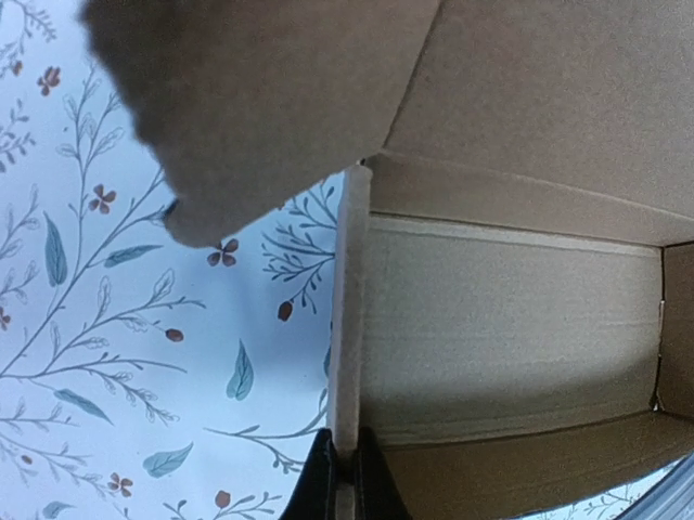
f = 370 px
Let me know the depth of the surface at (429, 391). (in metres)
About 0.130 m from the camera.
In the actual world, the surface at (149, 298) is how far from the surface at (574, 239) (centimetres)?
About 18.7 cm apart.
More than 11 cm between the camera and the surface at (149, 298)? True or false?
True.
